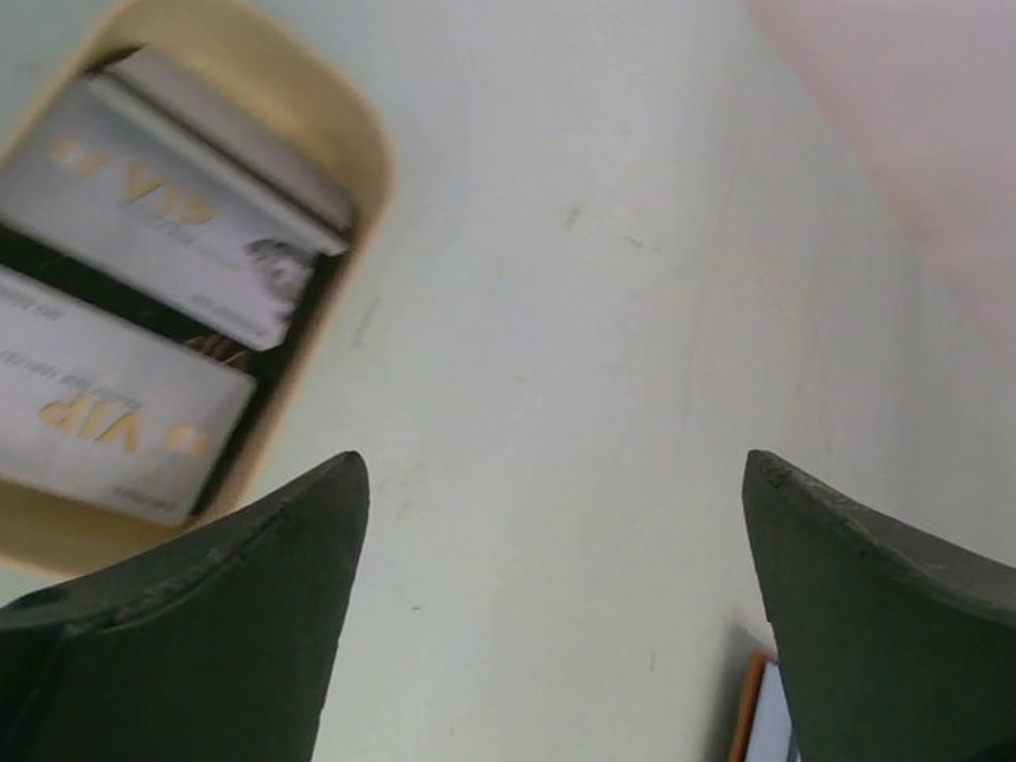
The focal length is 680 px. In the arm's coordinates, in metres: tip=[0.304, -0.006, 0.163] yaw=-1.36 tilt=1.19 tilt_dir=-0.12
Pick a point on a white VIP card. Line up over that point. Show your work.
White VIP card: pixel (40, 396)
Where the gripper would land: (305, 488)
Error right in the image ≈ -0.087 m
Error up in the image ≈ 0.023 m
Image right, in the arm's axes = (cos(yaw), sin(yaw)) = (cos(-1.36), sin(-1.36)) = (0.209, -0.978)
Image up, in the arm's axes = (-sin(yaw), cos(yaw)) = (0.978, 0.209)
Move = error right · image right + error up · image up = -0.087 · (0.209, -0.978) + 0.023 · (0.978, 0.209) = (0.004, 0.090) m
Target = tip + move = (0.304, -0.006) + (0.004, 0.090) = (0.308, 0.084) m
Distance to move = √(0.004² + 0.090²) = 0.090 m
Lined up already (within 0.02 m)? 0.090 ≥ 0.02, so no
